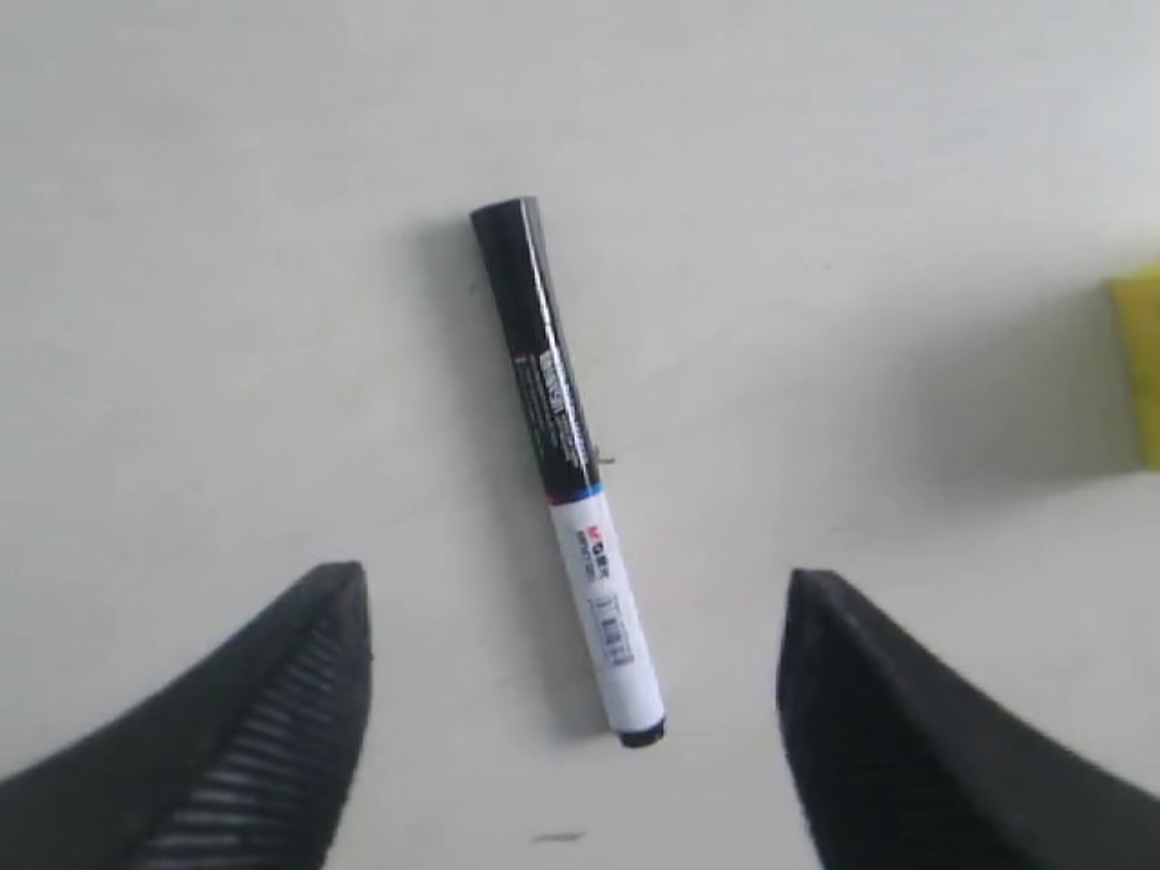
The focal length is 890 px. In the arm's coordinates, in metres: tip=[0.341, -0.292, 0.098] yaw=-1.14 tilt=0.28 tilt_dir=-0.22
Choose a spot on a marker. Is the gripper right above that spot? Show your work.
Marker: at (510, 231)
Spot straight below the gripper: (506, 454)
Error right in the picture ≈ 0.001 m
Error up in the picture ≈ 0.057 m
Picture right, in the arm's axes = (cos(yaw), sin(yaw)) = (cos(-1.14), sin(-1.14)) = (0.418, -0.909)
Picture up, in the arm's axes = (-sin(yaw), cos(yaw)) = (0.909, 0.418)
Move = error right * picture right + error up * picture up = 0.001 * (0.418, -0.909) + 0.057 * (0.909, 0.418) = (0.052, 0.023) m
Goal = tip + move = (0.341, -0.292) + (0.052, 0.023) = (0.393, -0.269) m
Length of the move = sqrt(0.052^2 + 0.023^2) = 0.057 m
Lined up (within 0.02 m)? 0.057 >= 0.02, so no
